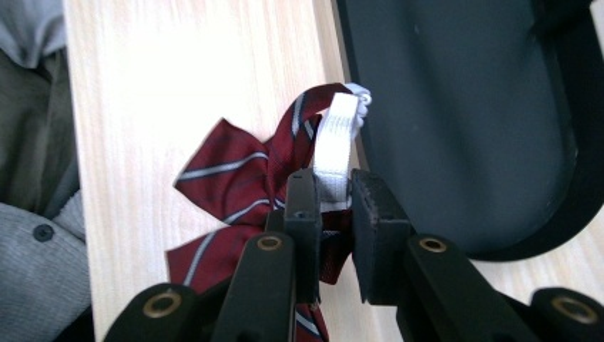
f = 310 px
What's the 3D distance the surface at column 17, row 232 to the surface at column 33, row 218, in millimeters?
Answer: About 16 mm.
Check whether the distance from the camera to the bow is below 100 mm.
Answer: No.
